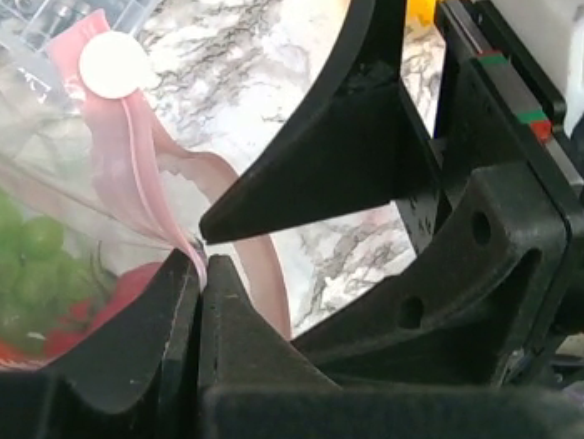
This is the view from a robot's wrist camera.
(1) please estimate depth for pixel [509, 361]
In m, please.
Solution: roughly 0.175m
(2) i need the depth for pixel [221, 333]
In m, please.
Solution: roughly 0.096m
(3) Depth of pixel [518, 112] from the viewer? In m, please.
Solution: roughly 0.160m
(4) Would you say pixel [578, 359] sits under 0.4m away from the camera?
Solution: no
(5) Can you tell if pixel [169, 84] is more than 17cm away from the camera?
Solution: yes
